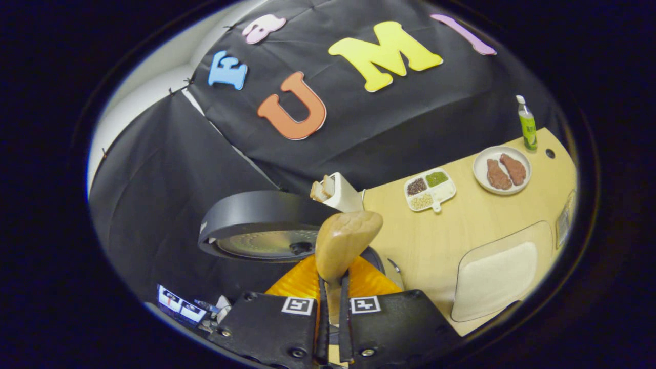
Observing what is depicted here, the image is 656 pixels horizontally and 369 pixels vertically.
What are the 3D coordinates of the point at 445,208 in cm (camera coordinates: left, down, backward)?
(-34.3, 7.2, -39.5)

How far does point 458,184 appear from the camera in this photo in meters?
0.41

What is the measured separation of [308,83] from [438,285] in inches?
34.50

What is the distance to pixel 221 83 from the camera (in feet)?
1.92

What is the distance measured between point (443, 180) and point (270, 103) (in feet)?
2.62

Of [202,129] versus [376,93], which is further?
[202,129]

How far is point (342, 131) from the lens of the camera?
664 mm

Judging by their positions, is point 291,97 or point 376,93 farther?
point 291,97

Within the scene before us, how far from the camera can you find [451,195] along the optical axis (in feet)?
1.29

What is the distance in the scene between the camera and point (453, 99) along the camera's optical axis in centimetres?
40.1

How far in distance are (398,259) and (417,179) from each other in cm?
33.6

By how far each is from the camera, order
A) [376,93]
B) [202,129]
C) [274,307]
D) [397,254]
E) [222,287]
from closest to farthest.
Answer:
[274,307] → [397,254] → [376,93] → [202,129] → [222,287]

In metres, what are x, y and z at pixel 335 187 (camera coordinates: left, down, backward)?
(-0.022, 0.002, -0.562)

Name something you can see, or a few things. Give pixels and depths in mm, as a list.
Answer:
- wooden spoon (344, 243): 83 mm

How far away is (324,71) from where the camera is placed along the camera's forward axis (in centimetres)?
50.7

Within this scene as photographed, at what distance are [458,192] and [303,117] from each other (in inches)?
27.03

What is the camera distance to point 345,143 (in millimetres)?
693

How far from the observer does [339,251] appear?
8.6cm
